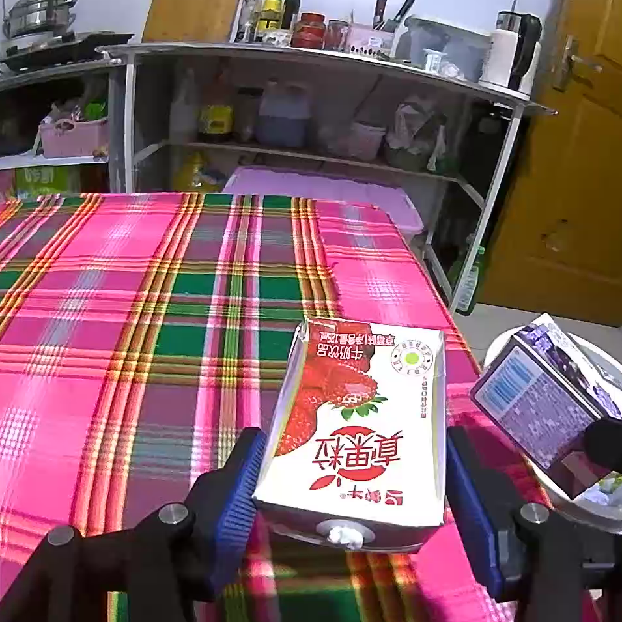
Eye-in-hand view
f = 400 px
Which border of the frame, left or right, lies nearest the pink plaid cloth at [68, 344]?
Left.

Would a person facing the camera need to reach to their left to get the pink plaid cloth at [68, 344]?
No.

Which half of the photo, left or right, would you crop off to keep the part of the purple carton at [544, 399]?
Left.

